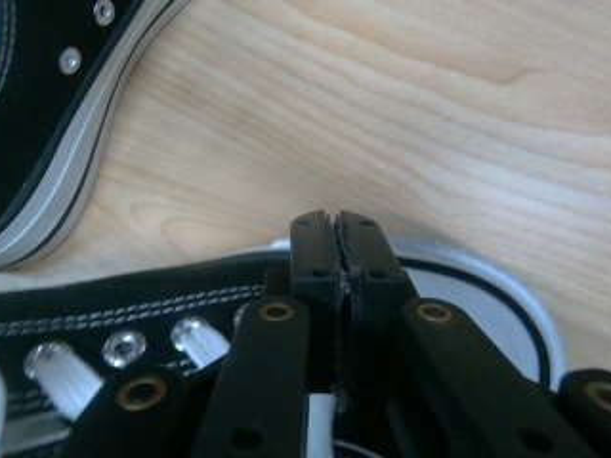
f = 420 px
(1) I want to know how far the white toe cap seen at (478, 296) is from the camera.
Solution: 158 mm
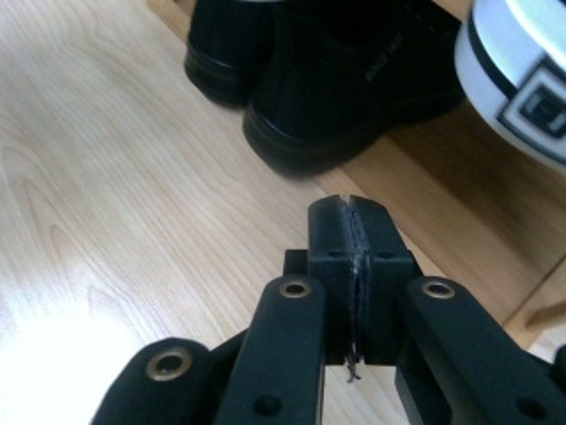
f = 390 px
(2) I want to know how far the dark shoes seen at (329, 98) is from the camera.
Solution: 258 mm
